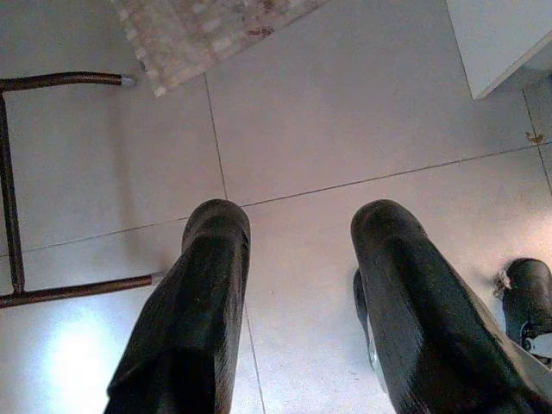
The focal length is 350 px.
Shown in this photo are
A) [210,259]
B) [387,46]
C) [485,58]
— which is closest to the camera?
[210,259]

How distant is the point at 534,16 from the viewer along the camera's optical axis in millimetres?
438

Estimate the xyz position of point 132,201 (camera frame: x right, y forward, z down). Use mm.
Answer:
(-298, 709, -11)

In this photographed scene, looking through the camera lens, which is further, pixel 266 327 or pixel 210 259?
pixel 266 327

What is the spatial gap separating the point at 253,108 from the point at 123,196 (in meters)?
0.317

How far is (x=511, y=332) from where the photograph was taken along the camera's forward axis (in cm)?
57.2

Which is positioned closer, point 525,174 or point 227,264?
point 227,264

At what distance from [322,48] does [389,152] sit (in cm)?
24.2

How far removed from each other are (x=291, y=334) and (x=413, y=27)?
2.032 feet

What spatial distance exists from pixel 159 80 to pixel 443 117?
0.559 metres

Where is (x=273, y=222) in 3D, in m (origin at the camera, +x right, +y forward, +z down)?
(-0.010, 0.666, 0.029)

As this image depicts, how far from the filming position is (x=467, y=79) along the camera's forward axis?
2.075ft

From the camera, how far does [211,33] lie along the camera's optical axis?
0.712m

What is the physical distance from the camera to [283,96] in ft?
2.236

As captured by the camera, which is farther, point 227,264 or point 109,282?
point 109,282

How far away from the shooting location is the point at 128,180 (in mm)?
713

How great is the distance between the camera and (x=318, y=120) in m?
0.667

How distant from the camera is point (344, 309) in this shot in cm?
63.7

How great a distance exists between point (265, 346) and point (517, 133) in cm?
59.3

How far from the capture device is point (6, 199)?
0.597 meters

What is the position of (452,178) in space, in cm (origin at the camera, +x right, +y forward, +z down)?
(30.8, 62.1, -5.1)

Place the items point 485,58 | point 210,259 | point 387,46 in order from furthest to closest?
point 387,46, point 485,58, point 210,259
